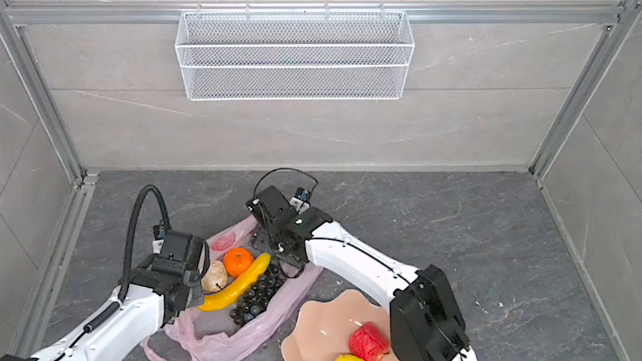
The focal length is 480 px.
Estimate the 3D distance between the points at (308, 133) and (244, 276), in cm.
40.1
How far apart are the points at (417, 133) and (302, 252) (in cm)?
56.7
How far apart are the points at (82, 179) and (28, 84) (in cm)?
28.8
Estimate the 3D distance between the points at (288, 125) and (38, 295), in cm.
68.3
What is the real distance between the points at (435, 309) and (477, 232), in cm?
49.8
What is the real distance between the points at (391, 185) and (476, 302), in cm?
35.3
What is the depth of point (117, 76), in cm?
106.2
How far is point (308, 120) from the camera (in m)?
1.161
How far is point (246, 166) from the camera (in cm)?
126.4
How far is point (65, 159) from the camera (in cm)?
122.0
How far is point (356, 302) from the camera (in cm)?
93.2
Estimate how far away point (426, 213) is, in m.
1.149
